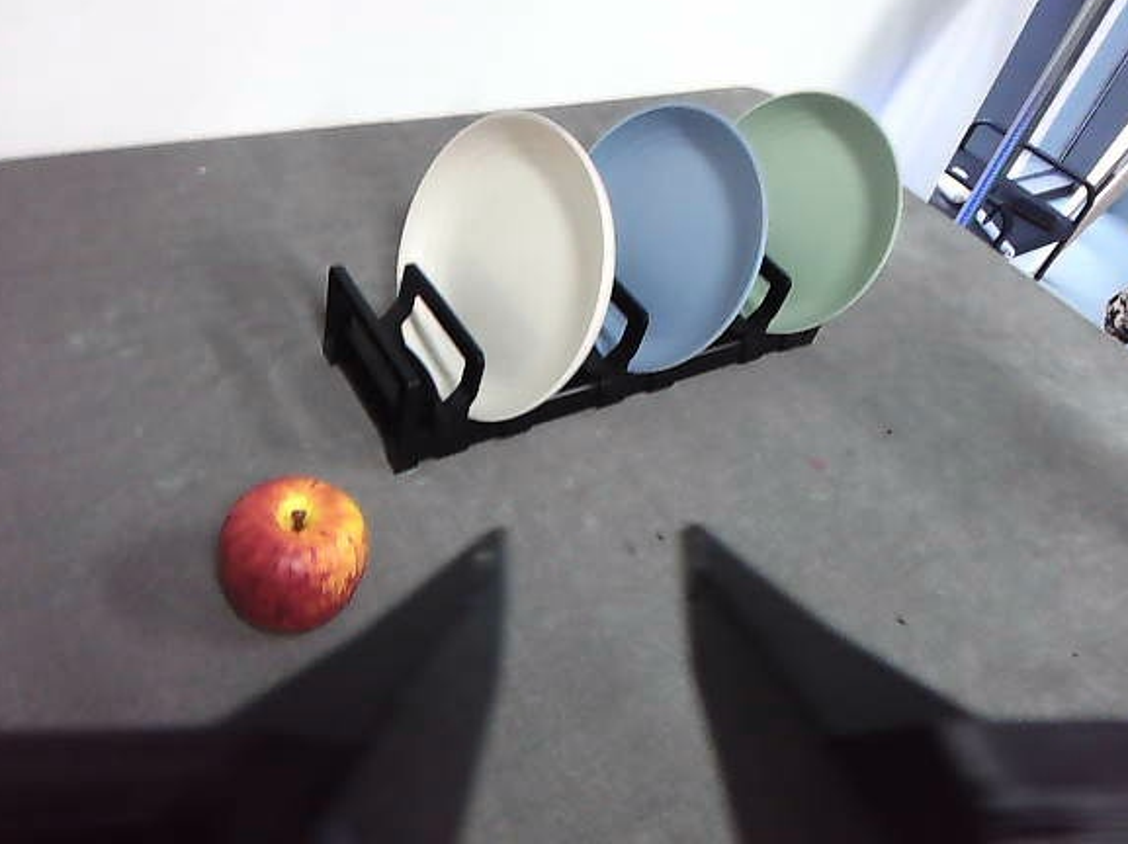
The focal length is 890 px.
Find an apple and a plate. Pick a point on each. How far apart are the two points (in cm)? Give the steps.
Apple: at (296, 532), depth ≈ 44.7 cm
Plate: at (509, 233), depth ≈ 62.2 cm
Gap in the image plane ≈ 20.0 cm
Depth gap = 62.2 - 44.7 = 17.5 cm
Straight-line distance = sqrt(gap in the image plane^2 + depth gap^2) = sqrt(20.0^2 + 17.5^2) = 26.6 cm
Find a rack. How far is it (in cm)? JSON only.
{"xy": [421, 424], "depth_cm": 56.9}
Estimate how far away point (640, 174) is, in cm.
68.9
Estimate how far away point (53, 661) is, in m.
0.434
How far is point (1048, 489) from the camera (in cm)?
71.7
